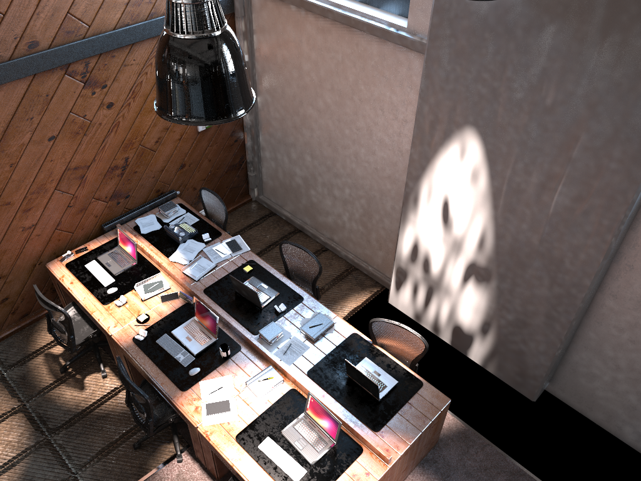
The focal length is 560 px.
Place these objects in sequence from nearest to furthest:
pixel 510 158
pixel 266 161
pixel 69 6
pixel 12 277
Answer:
pixel 510 158 → pixel 69 6 → pixel 12 277 → pixel 266 161

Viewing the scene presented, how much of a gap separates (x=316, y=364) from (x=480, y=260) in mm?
1811

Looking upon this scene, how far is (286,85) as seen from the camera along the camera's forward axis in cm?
651

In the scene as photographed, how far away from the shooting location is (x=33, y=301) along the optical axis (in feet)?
20.7

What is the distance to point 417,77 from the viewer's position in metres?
5.11

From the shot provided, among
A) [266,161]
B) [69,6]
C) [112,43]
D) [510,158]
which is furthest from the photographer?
[266,161]

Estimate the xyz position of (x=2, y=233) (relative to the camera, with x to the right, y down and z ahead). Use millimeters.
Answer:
(-3226, -73, 5638)

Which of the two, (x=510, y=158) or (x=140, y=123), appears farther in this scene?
(x=140, y=123)

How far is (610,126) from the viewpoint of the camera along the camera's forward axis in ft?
12.3

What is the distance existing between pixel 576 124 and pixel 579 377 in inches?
108

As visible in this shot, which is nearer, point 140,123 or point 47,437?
point 47,437

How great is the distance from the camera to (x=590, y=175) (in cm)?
402

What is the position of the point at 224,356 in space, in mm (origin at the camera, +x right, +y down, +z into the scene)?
(-888, 1068, 5131)

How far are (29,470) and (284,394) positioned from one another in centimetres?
248

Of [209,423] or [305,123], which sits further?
[305,123]

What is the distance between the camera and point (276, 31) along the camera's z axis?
6.18 metres

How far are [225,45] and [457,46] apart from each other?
8.64ft

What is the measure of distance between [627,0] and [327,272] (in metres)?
4.54

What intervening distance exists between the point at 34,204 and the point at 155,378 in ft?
7.57

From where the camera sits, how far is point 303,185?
723 cm

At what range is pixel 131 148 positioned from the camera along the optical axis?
6.26m

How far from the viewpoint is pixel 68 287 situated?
5.80 meters

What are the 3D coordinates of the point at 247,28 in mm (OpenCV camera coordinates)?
(-844, -2453, 6426)
